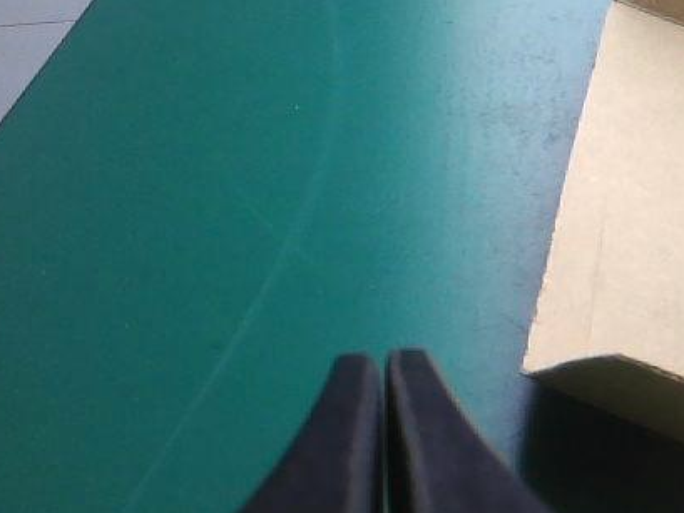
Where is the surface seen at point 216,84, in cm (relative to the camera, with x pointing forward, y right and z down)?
(50.2, -7.6, -10.5)

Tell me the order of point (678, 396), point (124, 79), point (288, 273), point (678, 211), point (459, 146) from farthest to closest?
point (124, 79)
point (459, 146)
point (288, 273)
point (678, 211)
point (678, 396)

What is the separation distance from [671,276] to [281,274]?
168 mm

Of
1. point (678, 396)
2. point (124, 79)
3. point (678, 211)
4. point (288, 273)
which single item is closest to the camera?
point (678, 396)

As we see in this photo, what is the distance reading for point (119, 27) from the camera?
1.850 feet

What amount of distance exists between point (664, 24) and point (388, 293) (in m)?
0.20

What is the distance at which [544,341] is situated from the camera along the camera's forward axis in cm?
27.8

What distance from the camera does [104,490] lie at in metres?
0.31

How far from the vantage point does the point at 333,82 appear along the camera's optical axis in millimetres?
491

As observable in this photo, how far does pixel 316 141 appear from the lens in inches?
17.71

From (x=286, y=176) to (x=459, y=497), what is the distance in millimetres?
358

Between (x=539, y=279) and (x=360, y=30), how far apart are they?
0.25 metres

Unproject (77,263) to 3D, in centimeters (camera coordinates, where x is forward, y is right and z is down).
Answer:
(39.7, -12.4, 0.3)

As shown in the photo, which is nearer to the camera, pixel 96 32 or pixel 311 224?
pixel 311 224

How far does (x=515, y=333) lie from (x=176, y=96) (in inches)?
10.40

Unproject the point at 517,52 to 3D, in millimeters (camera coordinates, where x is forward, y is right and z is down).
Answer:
(498, 108, -126)

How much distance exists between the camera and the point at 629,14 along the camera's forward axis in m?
0.41

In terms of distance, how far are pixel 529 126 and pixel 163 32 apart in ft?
0.86

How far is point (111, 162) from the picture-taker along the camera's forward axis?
0.45 metres

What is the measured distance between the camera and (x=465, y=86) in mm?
476

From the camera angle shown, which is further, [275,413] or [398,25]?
[398,25]

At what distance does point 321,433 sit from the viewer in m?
0.09

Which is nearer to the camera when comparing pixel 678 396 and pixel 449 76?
pixel 678 396
